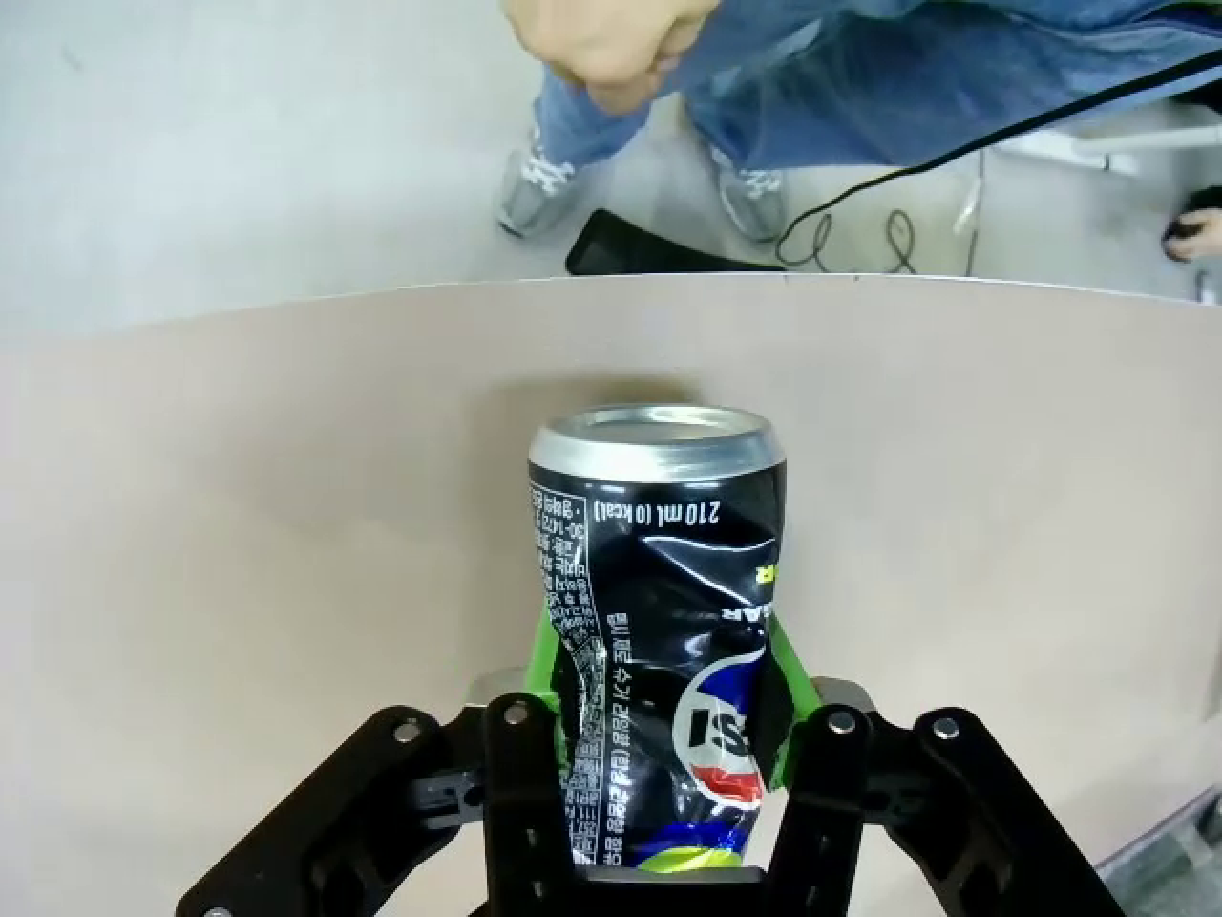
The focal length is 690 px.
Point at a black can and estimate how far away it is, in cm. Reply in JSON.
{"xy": [659, 497], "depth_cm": 11.4}
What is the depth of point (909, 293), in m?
0.170
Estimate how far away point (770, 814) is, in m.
0.204
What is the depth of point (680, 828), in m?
0.132
